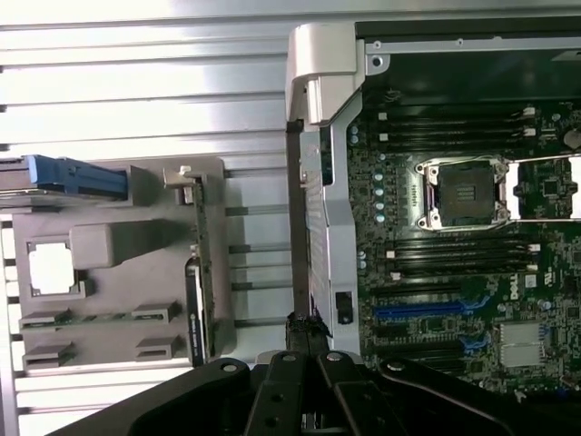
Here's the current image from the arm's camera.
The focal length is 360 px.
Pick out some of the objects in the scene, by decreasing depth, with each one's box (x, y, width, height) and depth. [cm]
1. green computer motherboard: [347, 94, 234, 301], 36.9 cm
2. square processor chip: [436, 162, 60, 65], 36.2 cm

